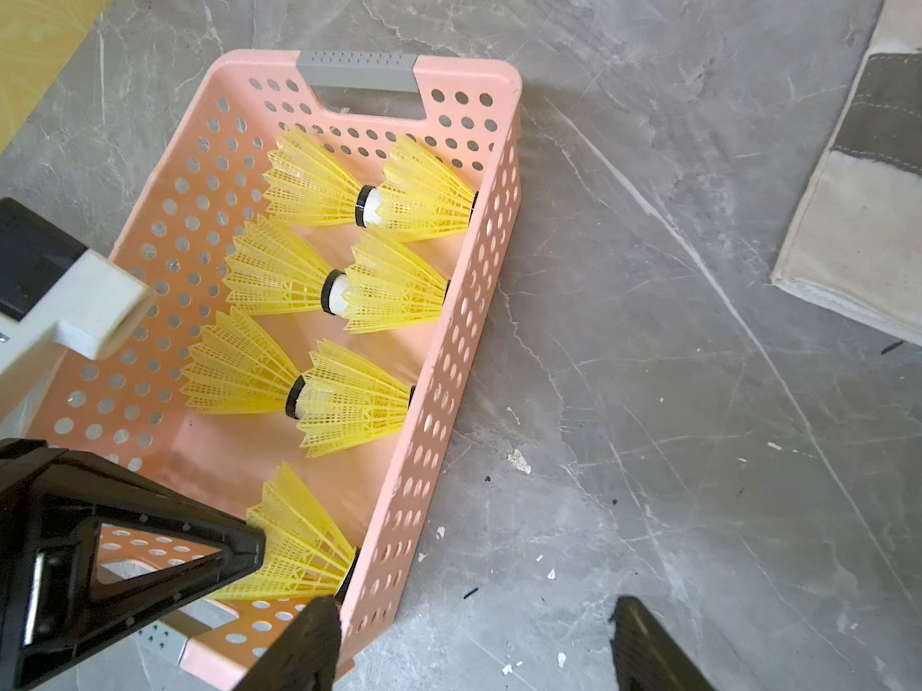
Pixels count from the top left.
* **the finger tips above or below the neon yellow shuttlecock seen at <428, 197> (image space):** Below
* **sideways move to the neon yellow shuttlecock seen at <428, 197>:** Left by 26 mm
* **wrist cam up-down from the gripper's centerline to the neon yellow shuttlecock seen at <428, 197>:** Up by 60 mm
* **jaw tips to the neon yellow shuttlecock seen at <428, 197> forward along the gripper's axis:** 228 mm
